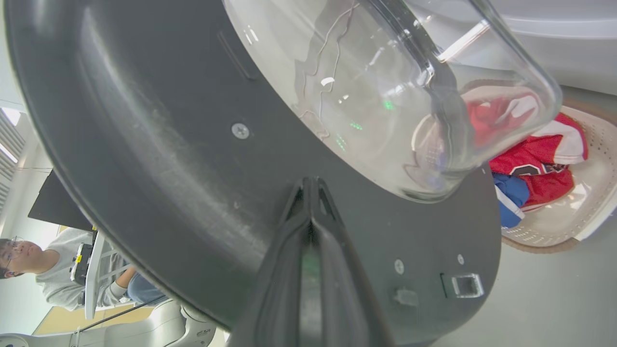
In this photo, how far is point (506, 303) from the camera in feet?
1.547

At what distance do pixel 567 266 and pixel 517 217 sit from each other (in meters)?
0.123

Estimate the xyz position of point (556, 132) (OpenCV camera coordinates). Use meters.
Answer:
(0.436, -0.068, 0.391)

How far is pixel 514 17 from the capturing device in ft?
1.067

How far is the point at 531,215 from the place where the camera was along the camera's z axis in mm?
446

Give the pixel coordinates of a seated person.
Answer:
(48, 274)

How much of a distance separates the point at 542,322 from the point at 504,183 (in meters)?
0.275

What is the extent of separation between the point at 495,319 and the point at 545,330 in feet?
0.275

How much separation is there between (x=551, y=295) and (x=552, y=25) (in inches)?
18.40

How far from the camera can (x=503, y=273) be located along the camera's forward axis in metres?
0.487

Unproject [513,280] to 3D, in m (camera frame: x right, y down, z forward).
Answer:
(0.428, 0.226, 0.470)

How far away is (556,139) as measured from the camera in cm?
39.6

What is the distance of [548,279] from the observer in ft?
1.400

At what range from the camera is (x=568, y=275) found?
1.330ft

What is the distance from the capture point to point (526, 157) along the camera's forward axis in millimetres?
425
